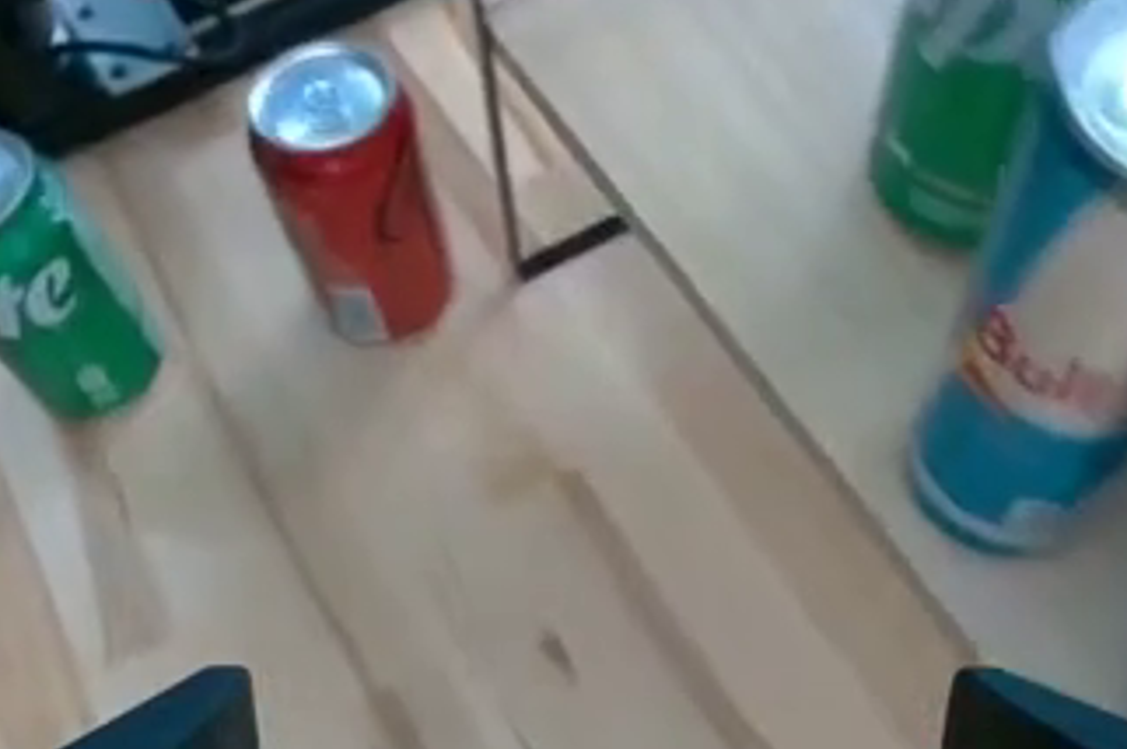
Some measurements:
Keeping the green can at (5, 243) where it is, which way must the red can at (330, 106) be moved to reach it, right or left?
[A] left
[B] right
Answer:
A
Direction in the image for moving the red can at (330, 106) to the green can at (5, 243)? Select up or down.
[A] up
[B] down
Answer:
B
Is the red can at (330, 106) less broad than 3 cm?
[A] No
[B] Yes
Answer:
A
